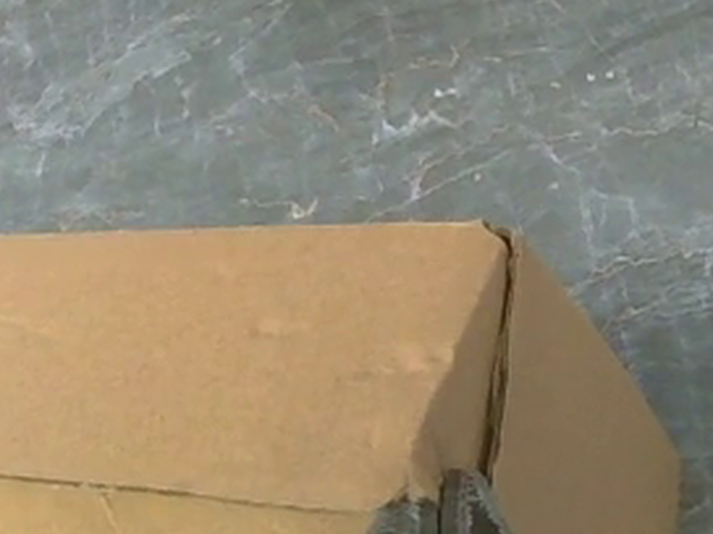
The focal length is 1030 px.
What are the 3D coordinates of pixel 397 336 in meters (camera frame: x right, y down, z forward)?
(0.006, 0.011, 0.157)

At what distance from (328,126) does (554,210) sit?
0.106 m

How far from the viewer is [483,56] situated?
0.404m

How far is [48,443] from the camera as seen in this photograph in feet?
0.573

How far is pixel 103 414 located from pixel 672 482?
7.35 inches

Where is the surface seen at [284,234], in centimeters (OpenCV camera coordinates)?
(-1.2, -0.5, 18.1)

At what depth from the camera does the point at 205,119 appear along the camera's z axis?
0.454 m

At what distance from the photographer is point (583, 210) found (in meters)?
0.361

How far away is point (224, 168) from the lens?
1.440 feet

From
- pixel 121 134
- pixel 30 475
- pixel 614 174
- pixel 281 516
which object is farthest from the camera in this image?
pixel 121 134

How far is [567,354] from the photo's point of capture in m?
0.196

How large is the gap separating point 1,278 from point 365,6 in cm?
27.2

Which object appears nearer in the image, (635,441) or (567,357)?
(567,357)

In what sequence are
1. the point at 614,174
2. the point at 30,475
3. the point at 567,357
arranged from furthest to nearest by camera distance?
the point at 614,174 > the point at 567,357 > the point at 30,475

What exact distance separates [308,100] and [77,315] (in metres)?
0.258

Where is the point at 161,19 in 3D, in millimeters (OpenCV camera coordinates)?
(-88, -112, 489)

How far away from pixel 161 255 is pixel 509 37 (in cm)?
24.8

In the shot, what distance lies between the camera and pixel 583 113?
376 millimetres

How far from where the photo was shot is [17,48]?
20.64 inches

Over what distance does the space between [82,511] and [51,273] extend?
4.9 cm

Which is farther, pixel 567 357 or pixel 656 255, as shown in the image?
pixel 656 255

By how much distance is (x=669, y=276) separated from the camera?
338 millimetres

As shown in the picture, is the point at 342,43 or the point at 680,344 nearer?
the point at 680,344
